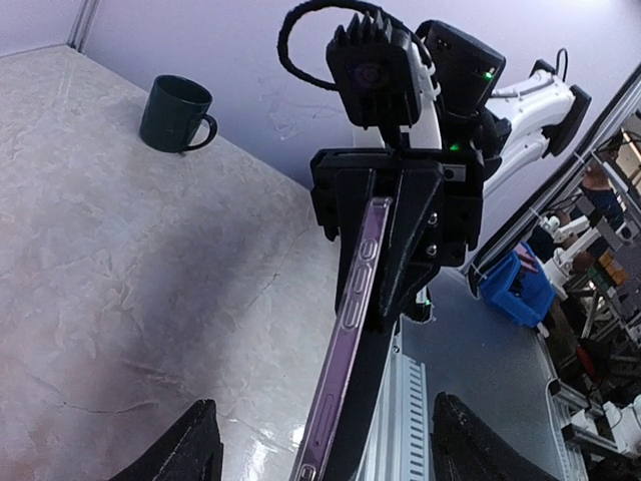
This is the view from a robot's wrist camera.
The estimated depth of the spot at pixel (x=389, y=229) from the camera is 15.6 cm.
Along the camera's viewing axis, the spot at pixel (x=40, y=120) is 34.6 cm out.
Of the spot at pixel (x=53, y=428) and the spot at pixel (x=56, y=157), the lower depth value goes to the spot at pixel (x=53, y=428).
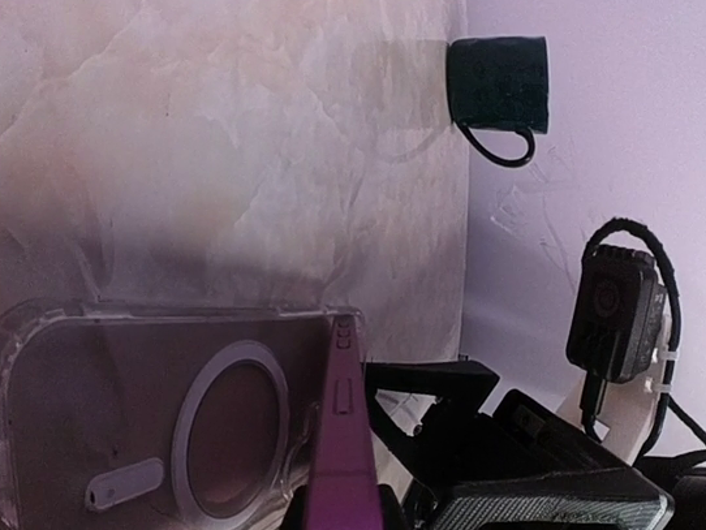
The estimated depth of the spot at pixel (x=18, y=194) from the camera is 5.8 cm.
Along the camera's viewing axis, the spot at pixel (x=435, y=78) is 32.7 cm out.
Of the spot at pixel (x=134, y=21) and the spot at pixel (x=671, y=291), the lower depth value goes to the spot at pixel (x=134, y=21).
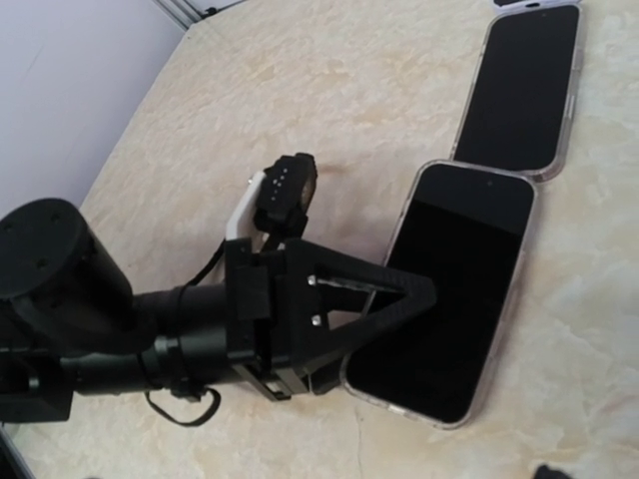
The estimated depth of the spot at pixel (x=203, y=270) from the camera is 43.5 cm.
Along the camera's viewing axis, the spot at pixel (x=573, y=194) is 27.2 cm out.
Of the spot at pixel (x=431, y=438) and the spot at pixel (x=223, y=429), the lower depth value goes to the spot at pixel (x=431, y=438).
